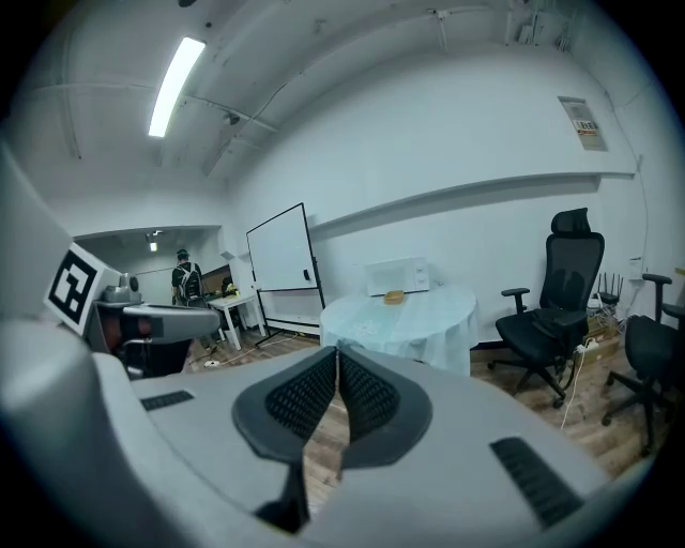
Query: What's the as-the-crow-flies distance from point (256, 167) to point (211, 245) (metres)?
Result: Roughly 2.596 metres.
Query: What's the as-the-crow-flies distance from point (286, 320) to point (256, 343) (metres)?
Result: Roughly 0.616 metres.
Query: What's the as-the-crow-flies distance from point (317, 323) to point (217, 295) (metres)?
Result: Roughly 2.723 metres.
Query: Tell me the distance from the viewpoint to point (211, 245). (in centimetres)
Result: Roughly 343.2 centimetres.
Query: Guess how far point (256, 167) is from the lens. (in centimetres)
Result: Roughly 208.7 centimetres.
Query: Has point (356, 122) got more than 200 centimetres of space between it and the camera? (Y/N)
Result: N.
